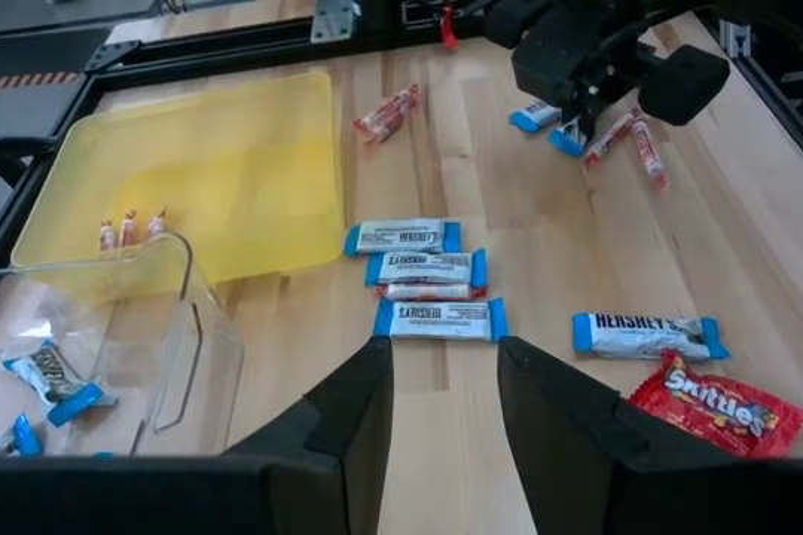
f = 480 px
The crinkly red packet located at (720, 409) is positioned to the gripper's right.
The forward offset of the crinkly red packet located at (720, 409) from the gripper's fingertips along the gripper's pointing direction is 5.5 inches.
